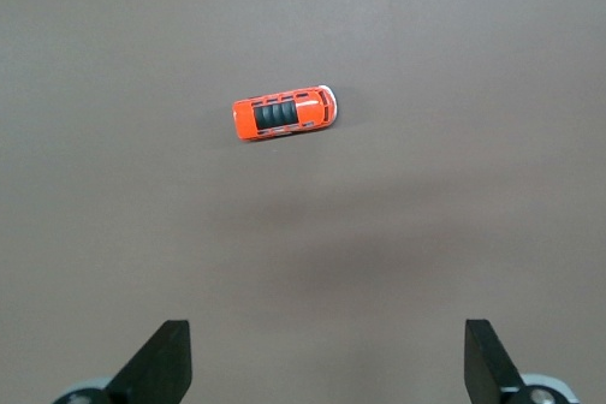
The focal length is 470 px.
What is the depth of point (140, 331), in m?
0.649
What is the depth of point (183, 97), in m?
0.602
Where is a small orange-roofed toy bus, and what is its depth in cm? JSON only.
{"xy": [302, 110], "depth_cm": 55.4}
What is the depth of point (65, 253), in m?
0.634
